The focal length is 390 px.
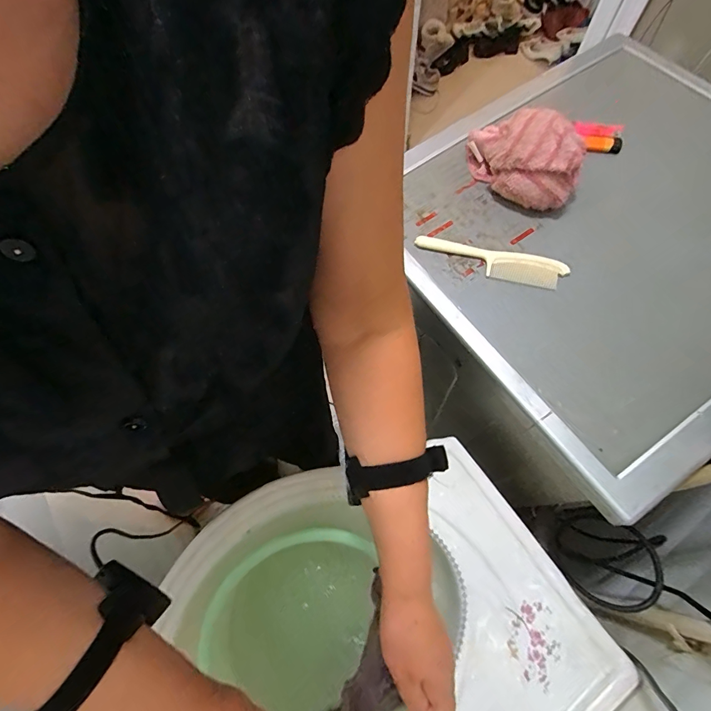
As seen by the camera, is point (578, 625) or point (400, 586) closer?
point (400, 586)

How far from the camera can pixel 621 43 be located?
644 millimetres

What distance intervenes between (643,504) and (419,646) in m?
0.267

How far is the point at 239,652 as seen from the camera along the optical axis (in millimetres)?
487

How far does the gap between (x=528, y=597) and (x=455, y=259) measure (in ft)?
1.428

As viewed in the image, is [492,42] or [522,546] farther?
[492,42]

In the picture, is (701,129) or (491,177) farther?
(701,129)

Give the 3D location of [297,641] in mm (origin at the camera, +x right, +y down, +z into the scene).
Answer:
(-74, 367, 502)

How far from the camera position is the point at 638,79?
67.3cm

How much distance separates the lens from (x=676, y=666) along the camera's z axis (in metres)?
0.426

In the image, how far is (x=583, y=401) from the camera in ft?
1.472

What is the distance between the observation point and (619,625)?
1.759 ft

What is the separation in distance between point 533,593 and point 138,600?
438 mm

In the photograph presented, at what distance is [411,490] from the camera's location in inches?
12.75

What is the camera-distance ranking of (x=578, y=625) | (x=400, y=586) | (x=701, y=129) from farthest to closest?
(x=701, y=129) → (x=578, y=625) → (x=400, y=586)

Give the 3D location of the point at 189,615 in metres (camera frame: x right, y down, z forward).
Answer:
(-0.200, 0.314, 0.473)

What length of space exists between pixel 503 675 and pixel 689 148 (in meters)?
0.852

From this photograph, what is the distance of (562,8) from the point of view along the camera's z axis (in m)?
1.835

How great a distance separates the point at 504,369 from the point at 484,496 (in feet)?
0.600

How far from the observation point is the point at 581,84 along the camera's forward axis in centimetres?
80.9

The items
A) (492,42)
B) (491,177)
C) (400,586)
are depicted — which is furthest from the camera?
(492,42)

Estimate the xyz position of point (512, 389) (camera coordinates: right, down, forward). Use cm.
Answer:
(18.1, 3.9, 45.2)

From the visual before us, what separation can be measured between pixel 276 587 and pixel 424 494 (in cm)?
32.2
